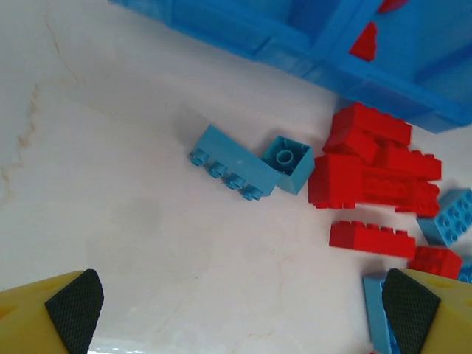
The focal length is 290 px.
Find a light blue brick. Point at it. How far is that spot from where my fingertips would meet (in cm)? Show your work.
Where the fingertips would meet: pixel (241, 284), depth: about 9.4 cm
Light blue brick: pixel (228, 161), depth: about 20.1 cm
Ahead = object depth - fingertip depth = 20.1 - 9.4 = 10.7 cm
Right of the fingertips: about -0.7 cm
Down from the fingertips: about -4.5 cm
Distance = sqrt(ahead^2 + right^2 + down^2) = sqrt(10.7^2 + (-0.7)^2 + (-4.5)^2) = 11.6 cm
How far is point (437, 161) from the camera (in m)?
0.267
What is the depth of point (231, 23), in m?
0.195
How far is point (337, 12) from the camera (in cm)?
18.5
